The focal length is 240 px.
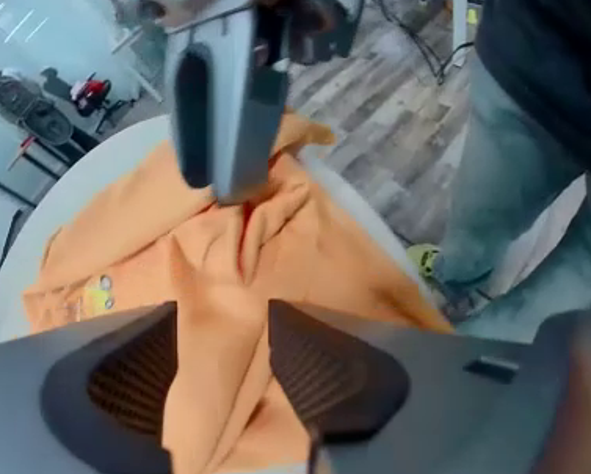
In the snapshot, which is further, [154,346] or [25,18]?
[25,18]

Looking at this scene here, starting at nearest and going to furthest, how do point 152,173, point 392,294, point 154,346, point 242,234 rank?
point 154,346
point 392,294
point 242,234
point 152,173

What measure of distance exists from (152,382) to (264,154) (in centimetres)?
12.5

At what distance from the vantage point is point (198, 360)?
0.152 meters

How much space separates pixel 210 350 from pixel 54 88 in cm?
350.4

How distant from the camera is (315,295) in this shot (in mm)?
160

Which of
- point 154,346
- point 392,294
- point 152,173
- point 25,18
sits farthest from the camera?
point 25,18

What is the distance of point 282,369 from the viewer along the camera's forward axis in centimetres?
12.2

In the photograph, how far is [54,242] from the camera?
8.41 inches

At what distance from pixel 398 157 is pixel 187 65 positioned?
107.6 cm

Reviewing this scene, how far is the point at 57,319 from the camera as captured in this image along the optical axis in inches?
7.84

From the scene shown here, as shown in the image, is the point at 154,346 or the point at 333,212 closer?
the point at 154,346

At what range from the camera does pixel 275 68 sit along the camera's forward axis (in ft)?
0.339

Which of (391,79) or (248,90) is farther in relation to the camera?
(391,79)

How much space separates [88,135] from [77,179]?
1979mm

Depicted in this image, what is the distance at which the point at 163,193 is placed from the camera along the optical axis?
0.729 ft

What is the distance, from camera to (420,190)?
0.954m

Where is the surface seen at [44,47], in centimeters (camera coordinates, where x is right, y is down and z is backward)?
(-281.1, -218.7, -112.2)

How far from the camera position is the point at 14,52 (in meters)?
0.868

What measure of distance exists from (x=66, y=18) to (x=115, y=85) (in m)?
1.124

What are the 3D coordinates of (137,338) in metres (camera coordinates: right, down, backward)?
(-0.053, 0.039, -0.070)

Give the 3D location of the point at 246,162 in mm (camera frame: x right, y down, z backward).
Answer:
(-24, -39, -118)

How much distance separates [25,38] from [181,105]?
12.005 ft
